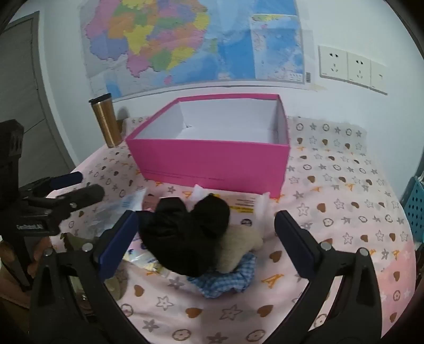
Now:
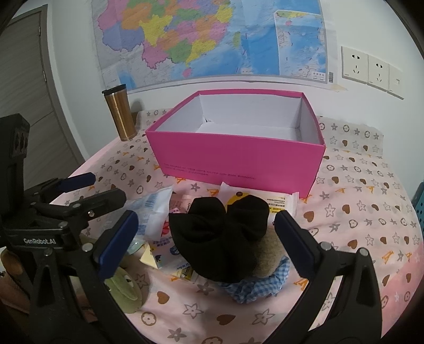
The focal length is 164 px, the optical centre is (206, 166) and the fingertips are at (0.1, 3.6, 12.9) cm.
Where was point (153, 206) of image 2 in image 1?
[128, 206]
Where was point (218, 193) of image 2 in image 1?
[191, 195]
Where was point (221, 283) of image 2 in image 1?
[187, 277]
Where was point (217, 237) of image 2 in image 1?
[179, 234]
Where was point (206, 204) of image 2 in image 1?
[170, 204]
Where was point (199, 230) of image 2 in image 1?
[163, 227]
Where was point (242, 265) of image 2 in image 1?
[203, 260]
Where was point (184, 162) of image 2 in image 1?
[162, 167]
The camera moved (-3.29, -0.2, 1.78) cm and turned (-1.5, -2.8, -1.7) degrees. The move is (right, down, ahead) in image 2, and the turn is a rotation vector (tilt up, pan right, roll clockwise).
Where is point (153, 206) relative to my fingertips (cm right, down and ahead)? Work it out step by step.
Same point in image 1: (128, 206)
Lens distortion: too large to triangulate
Estimated depth ≈ 19.4 cm
Right of the camera ≈ -6.7 cm
Down from the camera ≈ 5.0 cm
From the fingertips = (right, down, depth) - fingertips = (-6.7, 5.0, 19.4) - (0.1, 3.6, 12.9) = (-6.8, 1.4, 6.5) cm
Would the fingertips close on that exact spot? no
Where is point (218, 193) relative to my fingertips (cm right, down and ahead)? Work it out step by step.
Same point in image 1: (191, 195)
Lens distortion: small
Without the rotation = (191, 195) rotated by (1.5, 2.8, 1.7) degrees = (198, 190)
Shift in x = 198 - 218 = -20 px
Pixels from centre = 198 - 206 = -8 px
Depth = (focal length × move right - pixels from centre × move ahead) / shift = (164 × (-3.29) - (-8) × 1.78) / (-20) = (-539.56 - (-14.24)) / (-20) = -525.32 / (-20) = 26.3 cm
Right of the camera = (x - centre x) × depth / focal length = (218 - 206) × 26.3 / 164 = 1.9 cm
Down from the camera = (y - centre y) × depth / focal length = (193 - 166) × 26.3 / 164 = 4.3 cm
From the fingertips = (right, down, depth) - fingertips = (1.9, 4.3, 26.3) - (0.1, 3.6, 12.9) = (1.8, 0.7, 13.4) cm
Would the fingertips close on that exact spot? no
